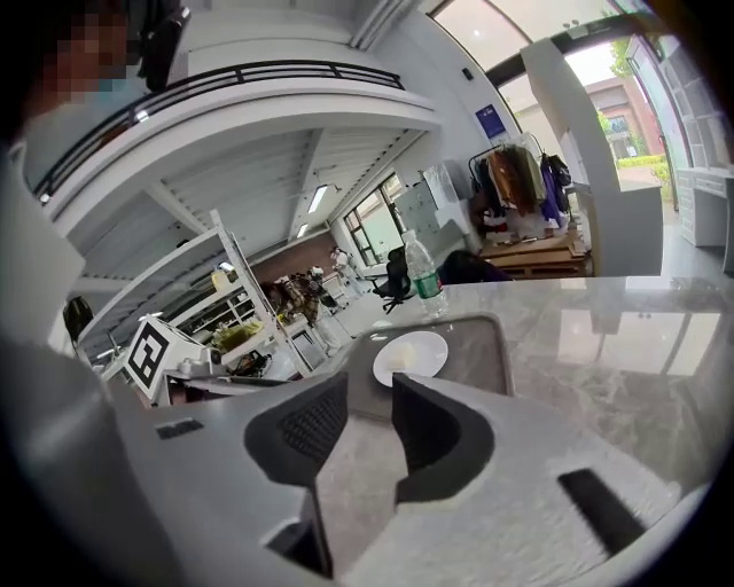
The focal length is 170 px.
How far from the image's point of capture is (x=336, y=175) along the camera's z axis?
3.399 m

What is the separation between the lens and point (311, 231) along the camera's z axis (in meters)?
5.101

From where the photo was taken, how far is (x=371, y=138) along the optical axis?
248.6 centimetres

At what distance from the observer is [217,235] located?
101.0 centimetres

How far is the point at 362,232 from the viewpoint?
16.743ft

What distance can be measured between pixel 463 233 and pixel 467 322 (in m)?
2.592

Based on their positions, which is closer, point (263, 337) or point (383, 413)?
point (383, 413)

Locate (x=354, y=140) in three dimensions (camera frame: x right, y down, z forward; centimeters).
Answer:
(-23.9, -245.9, 238.0)

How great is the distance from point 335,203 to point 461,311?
5.375 m

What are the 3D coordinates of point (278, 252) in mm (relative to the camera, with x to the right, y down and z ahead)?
(-2748, -1031, 4811)

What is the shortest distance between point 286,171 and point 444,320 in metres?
3.153

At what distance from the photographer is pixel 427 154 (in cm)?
264.6

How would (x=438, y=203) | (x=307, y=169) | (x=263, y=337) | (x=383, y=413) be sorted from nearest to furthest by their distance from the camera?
(x=383, y=413) < (x=263, y=337) < (x=307, y=169) < (x=438, y=203)

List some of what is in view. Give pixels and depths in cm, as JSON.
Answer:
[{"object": "plate", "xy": [410, 358], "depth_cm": 32.4}]

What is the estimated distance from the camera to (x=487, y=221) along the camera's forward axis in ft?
6.916

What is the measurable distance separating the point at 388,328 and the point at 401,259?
197.0 cm

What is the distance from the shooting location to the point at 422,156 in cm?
274.4

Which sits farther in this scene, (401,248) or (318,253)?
(318,253)
